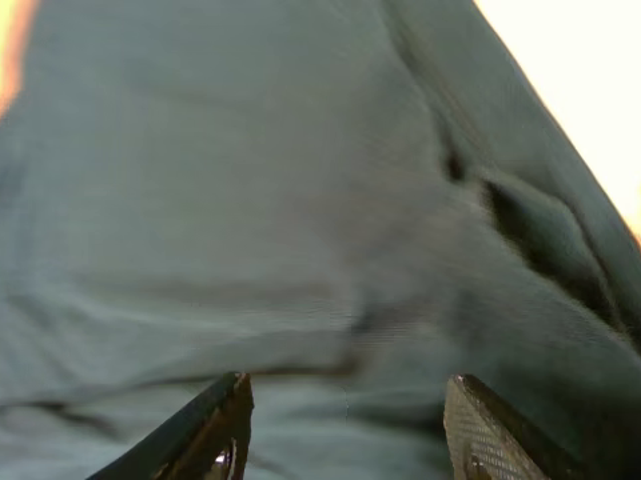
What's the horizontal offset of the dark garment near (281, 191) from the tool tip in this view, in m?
Looks like 0.023 m left.
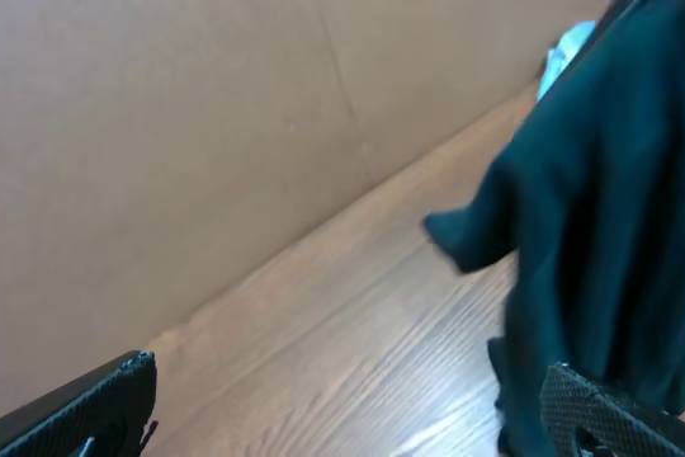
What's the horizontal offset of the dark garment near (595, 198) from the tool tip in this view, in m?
Looks like 0.086 m right.
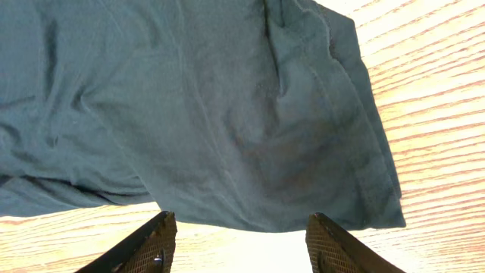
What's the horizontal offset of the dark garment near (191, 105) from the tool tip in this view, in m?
Looks like 0.044 m left.
